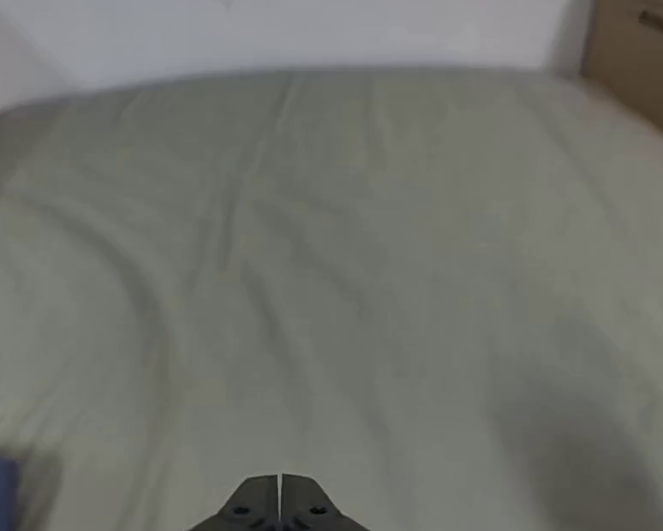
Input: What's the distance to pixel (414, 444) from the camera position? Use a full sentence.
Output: The z-distance from the camera to pixel (414, 444) is 33 cm.
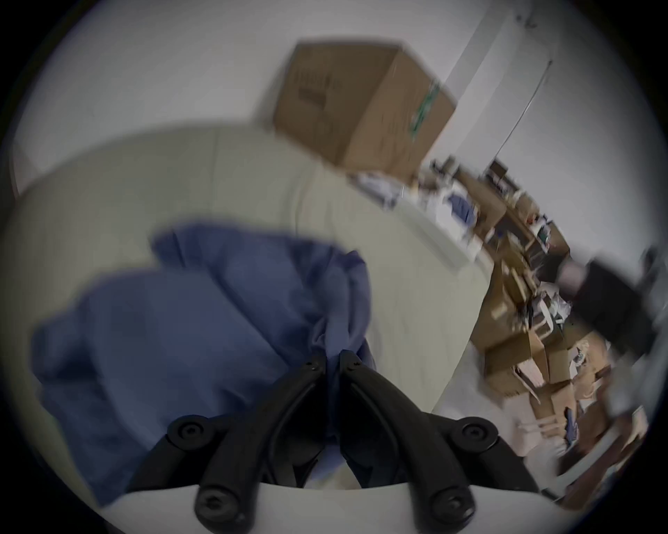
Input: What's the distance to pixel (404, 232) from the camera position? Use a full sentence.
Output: The z-distance from the camera to pixel (404, 232) is 48 cm.
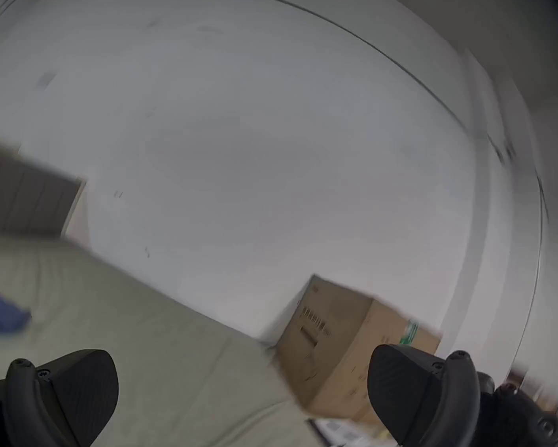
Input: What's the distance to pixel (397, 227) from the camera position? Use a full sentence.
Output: The z-distance from the camera to pixel (397, 227) is 149 cm.
